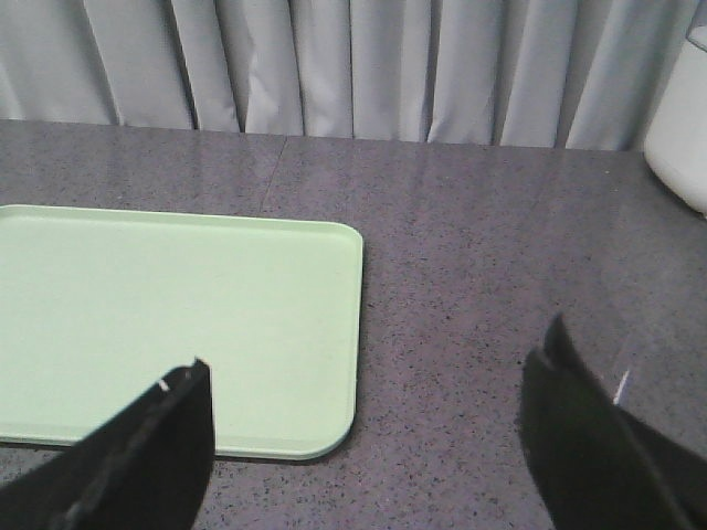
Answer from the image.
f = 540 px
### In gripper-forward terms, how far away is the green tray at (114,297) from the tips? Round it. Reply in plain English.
31 cm in the pointing direction.

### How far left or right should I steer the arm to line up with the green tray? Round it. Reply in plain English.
20 cm left, more or less.

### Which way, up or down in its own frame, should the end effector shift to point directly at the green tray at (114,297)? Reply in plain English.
You'd move down.

